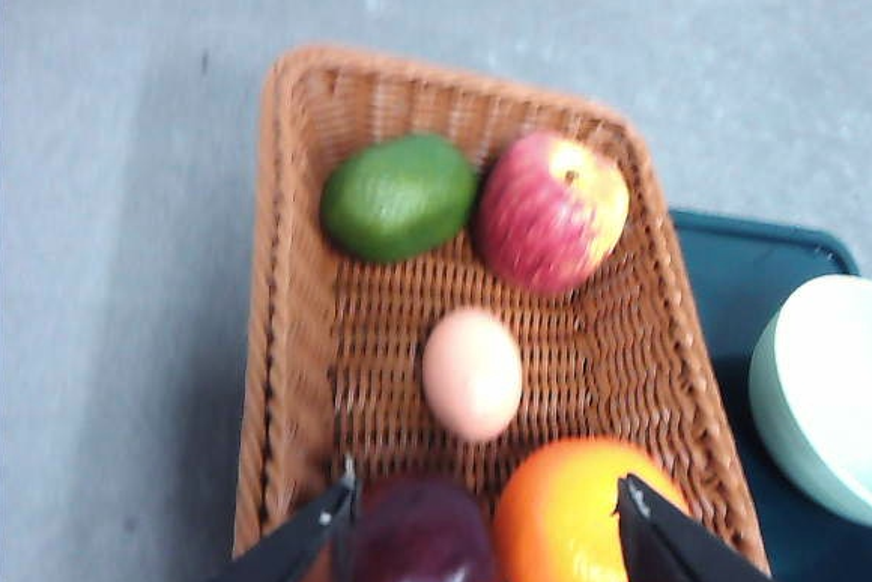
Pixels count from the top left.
The photo places the apple at a depth of 30.7 cm.
The object referred to as the green fruit located at (x=400, y=197) is roughly 7.5 cm long.
Side to side, the width of the green fruit located at (x=400, y=197) is about 5.2 cm.
The estimate for the length of the egg is 6.1 cm.
Of the egg and the dark red fruit located at (x=424, y=570), the shallower in depth is the dark red fruit.
A grasp on the apple requires a jaw opening of about 7.1 cm.
The green fruit located at (x=400, y=197) lies at roughly 29.9 cm from the camera.
